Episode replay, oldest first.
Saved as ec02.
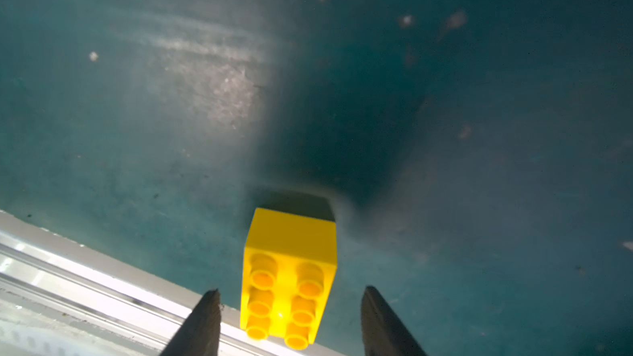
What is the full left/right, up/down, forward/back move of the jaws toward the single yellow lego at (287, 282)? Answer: 0.2 cm right, 0.7 cm up, 0.5 cm forward
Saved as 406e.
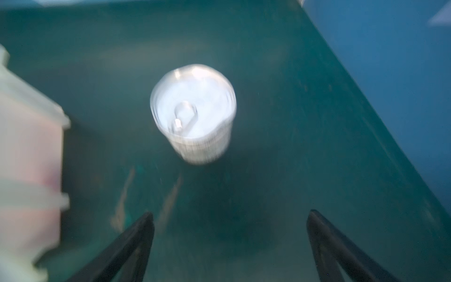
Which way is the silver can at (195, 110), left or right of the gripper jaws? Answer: left
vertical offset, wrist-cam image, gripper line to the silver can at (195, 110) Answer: 3.8 cm up
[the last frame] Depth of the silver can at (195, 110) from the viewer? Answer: around 14.8 cm
